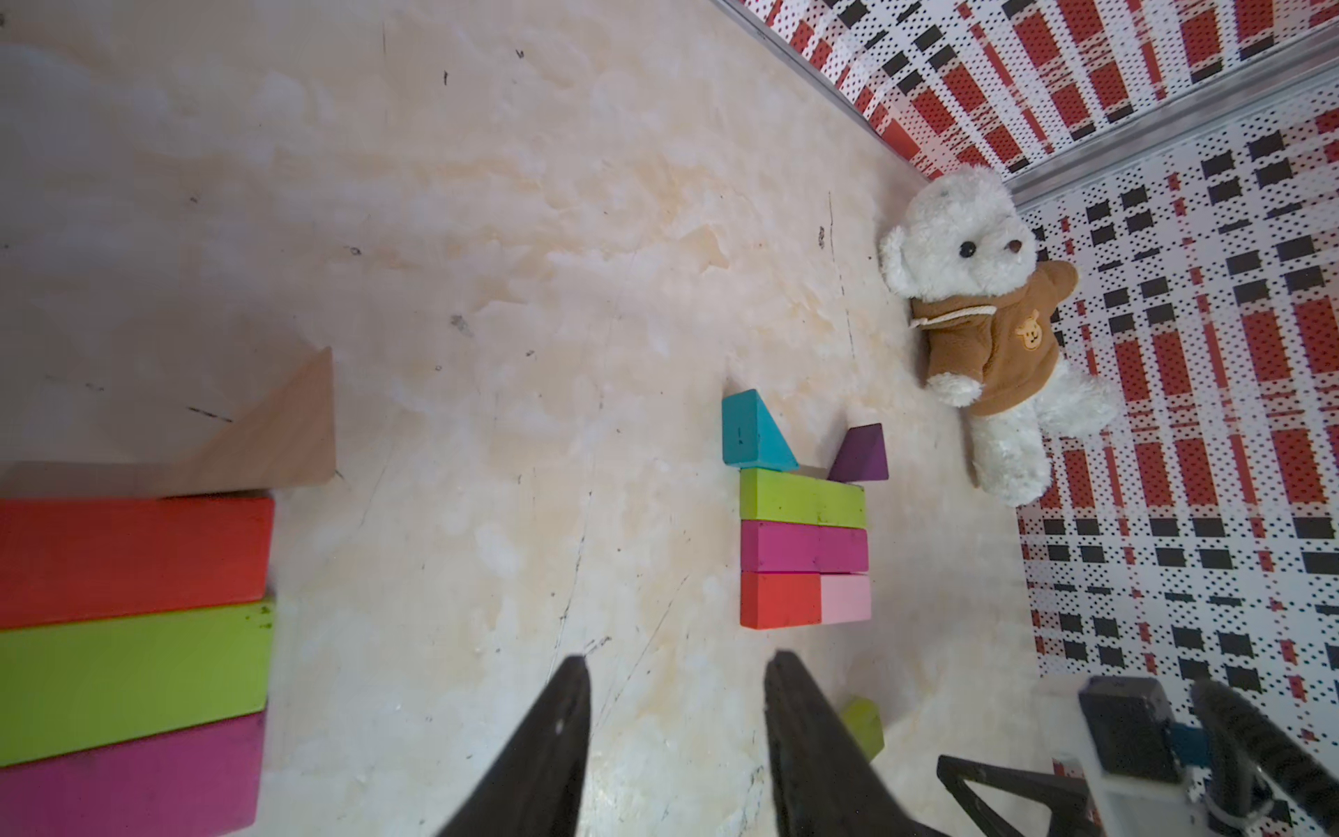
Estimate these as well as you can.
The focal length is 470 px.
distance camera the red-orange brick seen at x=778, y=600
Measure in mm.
284 mm
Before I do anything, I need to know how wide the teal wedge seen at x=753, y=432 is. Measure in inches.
1.4 in
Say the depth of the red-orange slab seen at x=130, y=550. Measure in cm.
12.9 cm
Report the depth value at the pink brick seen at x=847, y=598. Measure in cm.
32.7 cm
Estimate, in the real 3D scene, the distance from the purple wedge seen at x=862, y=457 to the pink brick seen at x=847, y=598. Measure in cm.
9.5 cm
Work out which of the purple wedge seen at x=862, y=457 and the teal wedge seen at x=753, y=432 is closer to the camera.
the teal wedge
